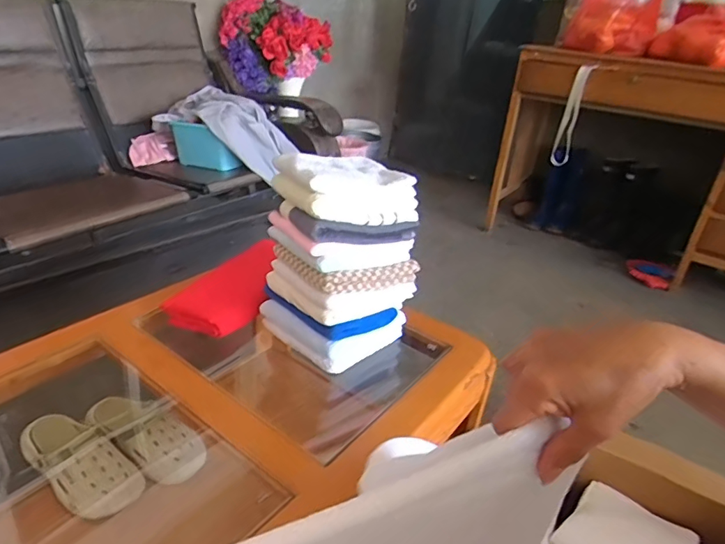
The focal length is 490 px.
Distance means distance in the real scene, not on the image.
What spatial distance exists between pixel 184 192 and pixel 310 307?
2.865 ft

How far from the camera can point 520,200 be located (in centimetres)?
256.4

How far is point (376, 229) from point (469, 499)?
0.459 m

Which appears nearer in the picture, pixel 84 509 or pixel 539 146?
pixel 84 509

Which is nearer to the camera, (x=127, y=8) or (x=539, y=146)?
(x=127, y=8)

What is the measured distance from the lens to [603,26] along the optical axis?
6.793 ft

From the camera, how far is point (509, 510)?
36.1 cm

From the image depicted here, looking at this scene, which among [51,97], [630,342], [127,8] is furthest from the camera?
[127,8]

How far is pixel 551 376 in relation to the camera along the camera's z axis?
12.76 inches

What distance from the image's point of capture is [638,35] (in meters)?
2.146

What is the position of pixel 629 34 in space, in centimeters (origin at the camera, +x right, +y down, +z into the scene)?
(111.7, -99.7, 211.8)

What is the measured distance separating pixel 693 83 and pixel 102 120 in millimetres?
2043

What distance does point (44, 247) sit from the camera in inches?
46.82

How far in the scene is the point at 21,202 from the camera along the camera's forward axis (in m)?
1.430

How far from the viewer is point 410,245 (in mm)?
797

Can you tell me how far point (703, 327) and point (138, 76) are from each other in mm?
2399

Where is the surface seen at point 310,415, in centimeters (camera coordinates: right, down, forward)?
(-10.6, 28.8, 98.9)

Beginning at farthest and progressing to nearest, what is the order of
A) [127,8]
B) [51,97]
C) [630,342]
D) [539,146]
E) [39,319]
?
[539,146], [127,8], [51,97], [39,319], [630,342]

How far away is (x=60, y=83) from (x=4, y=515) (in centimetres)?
135.3

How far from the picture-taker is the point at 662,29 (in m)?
2.241

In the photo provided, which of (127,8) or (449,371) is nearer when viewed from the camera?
(449,371)

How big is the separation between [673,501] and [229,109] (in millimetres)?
1614

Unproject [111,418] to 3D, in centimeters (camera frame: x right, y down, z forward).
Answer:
(-50.2, 29.4, 96.8)
